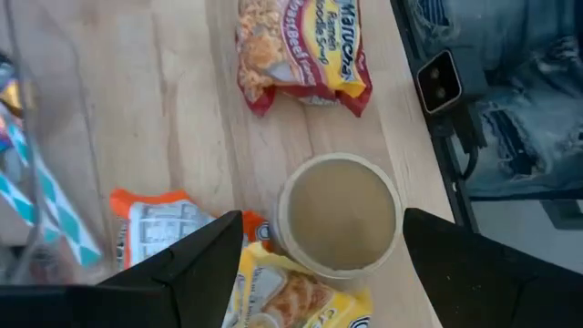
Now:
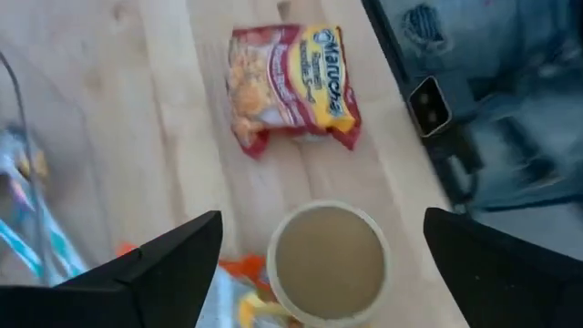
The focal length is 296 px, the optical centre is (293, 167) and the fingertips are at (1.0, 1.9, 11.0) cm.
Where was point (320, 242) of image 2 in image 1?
[335, 194]
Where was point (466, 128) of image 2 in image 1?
[474, 107]
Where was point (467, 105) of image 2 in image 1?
[478, 83]
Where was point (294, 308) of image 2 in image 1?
[305, 255]
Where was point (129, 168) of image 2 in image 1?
[124, 112]
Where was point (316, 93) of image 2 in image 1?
[329, 54]
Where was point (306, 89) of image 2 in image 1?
[319, 49]
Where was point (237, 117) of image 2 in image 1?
[245, 69]
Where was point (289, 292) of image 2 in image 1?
[300, 239]
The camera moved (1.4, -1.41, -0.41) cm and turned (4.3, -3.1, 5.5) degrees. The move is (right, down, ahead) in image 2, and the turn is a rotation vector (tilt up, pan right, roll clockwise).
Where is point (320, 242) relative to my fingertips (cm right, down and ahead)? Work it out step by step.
Same point in image 1: (335, 194)
Lens distortion: small
With the camera's turn undone = (335, 194) rotated by (-4.3, 3.1, -5.5) degrees = (355, 212)
Shift in x = 355 - 320 = 35 px
Pixels from centre = 355 - 293 = 62 px
Depth = (focal length * move right - pixels from centre * move ahead) / shift = (296 * 1.4 - 62 * (-0.41)) / 35 = (414.4 - (-25.42)) / 35 = 439.82 / 35 = 12.6 cm
Right of the camera = (x - centre x) * depth / focal length = (320 - 293) * 12.6 / 296 = 1.1 cm
Down from the camera = (y - centre y) * depth / focal length = (242 - 167) * 12.6 / 296 = 3.2 cm
From the fingertips = (right, down, depth) - fingertips = (1.1, 3.2, 12.6) - (1.0, 1.9, 11.0) = (0.1, 1.3, 1.6) cm
Would the fingertips close on that exact spot? maybe
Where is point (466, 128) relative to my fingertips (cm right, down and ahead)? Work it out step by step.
Same point in image 1: (474, 107)
Lens distortion: small
With the camera's turn undone = (474, 107) rotated by (-4.3, 3.1, -5.5) degrees = (488, 110)
Shift in x = 488 - 466 = 22 px
Pixels from centre = 488 - 293 = 195 px
Depth = (focal length * move right - pixels from centre * move ahead) / shift = (296 * 1.4 - 195 * (-0.41)) / 22 = (414.4 - (-79.95)) / 22 = 494.35 / 22 = 22.5 cm
Right of the camera ~ 13.3 cm
Down from the camera ~ -2.9 cm
From the fingertips = (right, down, depth) - fingertips = (13.3, -2.9, 22.5) - (1.0, 1.9, 11.0) = (12.3, -4.8, 11.5) cm
Would the fingertips close on that exact spot? no
